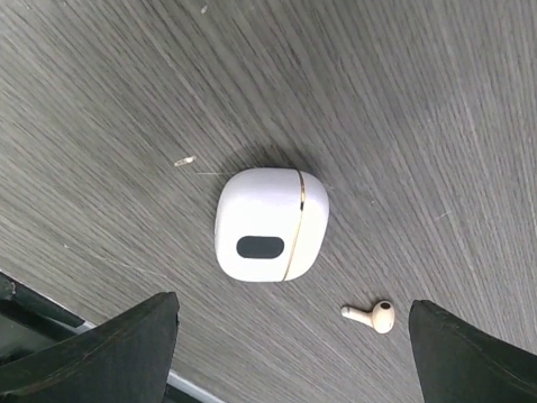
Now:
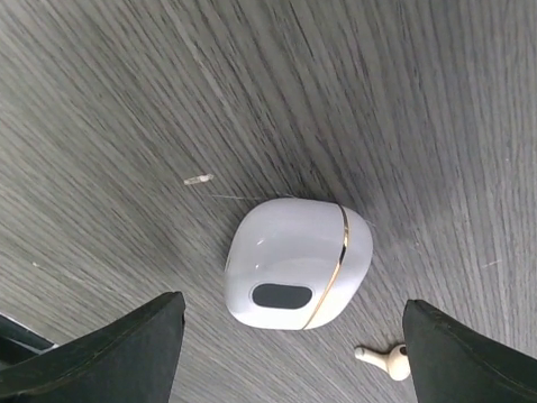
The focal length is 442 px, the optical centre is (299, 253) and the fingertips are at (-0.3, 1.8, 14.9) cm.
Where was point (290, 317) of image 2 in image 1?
[270, 267]
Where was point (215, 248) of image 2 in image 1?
[205, 219]
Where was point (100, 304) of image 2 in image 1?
[119, 279]
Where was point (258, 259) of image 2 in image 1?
[237, 217]
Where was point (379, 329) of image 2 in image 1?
[359, 287]
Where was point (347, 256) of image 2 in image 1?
[306, 209]
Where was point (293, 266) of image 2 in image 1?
[265, 221]
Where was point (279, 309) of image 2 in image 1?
[259, 259]
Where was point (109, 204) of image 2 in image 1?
[119, 189]
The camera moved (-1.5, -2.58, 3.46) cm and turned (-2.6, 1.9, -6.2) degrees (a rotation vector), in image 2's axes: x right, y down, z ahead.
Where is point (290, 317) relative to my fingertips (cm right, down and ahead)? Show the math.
Match in image 1: (270, 267)
Lens distortion: small
Without the rotation = (270, 267) rotated by (2.6, -1.9, 6.2) degrees = (255, 243)
Disparity in y = 243 - 317 = -74 px
Pixels from centre = 243 - 253 = -10 px
Depth = (focal length * move down - pixels from centre * move ahead) / disparity = (442 * (-2.58) - (-10) * 3.46) / (-74) = (-1140.36 - (-34.6)) / (-74) = -1105.76 / (-74) = 14.9 cm
Right of the camera = (x - centre x) * depth / focal length = (290 - 299) * 14.9 / 442 = -0.3 cm
Down from the camera = (y - centre y) * depth / focal length = (317 - 253) * 14.9 / 442 = 2.2 cm
Offset = (right, down, depth) - fingertips = (-0.3, 2.2, 14.9) - (-0.3, 1.8, 14.9) = (0.0, 0.4, 0.0) cm
Between the fingers? yes
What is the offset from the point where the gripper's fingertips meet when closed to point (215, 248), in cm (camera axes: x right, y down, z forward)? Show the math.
Match in image 1: (205, 219)
Lens distortion: small
Without the rotation = (205, 219) rotated by (2.6, -1.9, 6.2) degrees = (194, 188)
Disparity in y = 188 - 248 = -60 px
Pixels from centre = 188 - 253 = -65 px
Depth = (focal length * move down - pixels from centre * move ahead) / disparity = (442 * (-2.58) - (-65) * 3.46) / (-60) = (-1140.36 - (-224.9)) / (-60) = -915.46 / (-60) = 15.3 cm
Right of the camera = (x - centre x) * depth / focal length = (215 - 299) * 15.3 / 442 = -2.9 cm
Down from the camera = (y - centre y) * depth / focal length = (248 - 253) * 15.3 / 442 = -0.2 cm
Offset = (right, down, depth) - fingertips = (-2.9, -0.2, 15.3) - (-0.3, 1.8, 14.9) = (-2.6, -2.0, 0.4) cm
Between the fingers? no
